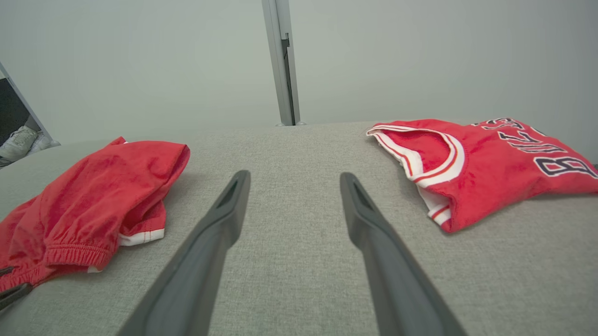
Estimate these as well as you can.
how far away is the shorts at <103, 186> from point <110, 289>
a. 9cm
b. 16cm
a
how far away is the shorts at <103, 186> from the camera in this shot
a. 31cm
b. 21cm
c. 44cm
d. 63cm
b
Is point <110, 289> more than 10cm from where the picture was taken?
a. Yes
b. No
a
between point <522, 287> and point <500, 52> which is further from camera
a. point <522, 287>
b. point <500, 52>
b
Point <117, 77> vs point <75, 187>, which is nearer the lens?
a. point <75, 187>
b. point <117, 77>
a
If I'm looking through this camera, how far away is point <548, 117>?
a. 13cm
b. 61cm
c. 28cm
b
